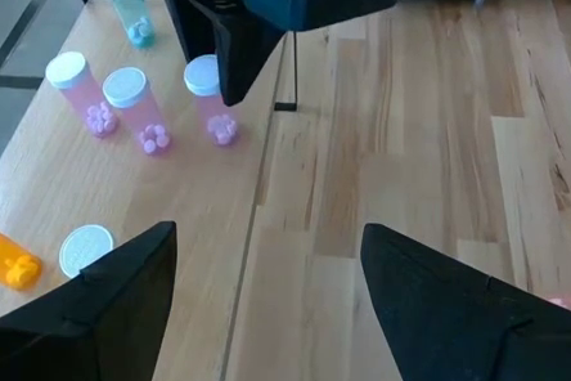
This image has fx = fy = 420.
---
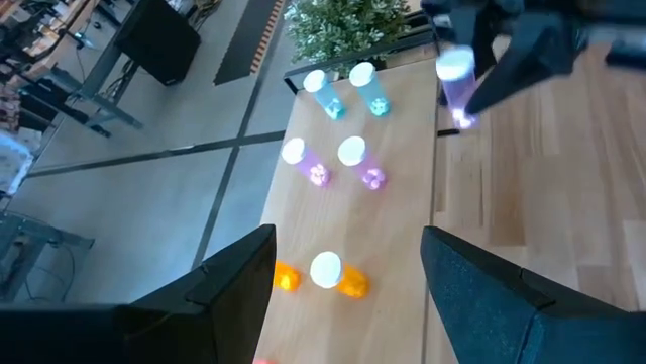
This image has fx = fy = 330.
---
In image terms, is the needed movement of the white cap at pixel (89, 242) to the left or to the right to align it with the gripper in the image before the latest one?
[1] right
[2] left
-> 1
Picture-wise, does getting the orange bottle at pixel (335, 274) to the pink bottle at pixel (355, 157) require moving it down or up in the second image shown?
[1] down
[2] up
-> 2
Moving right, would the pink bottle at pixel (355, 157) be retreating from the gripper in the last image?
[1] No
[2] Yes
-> 2
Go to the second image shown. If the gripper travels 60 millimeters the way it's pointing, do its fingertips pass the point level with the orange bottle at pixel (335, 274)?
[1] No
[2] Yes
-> 1
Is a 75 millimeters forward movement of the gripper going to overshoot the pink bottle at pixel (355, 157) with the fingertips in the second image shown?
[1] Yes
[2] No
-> 2
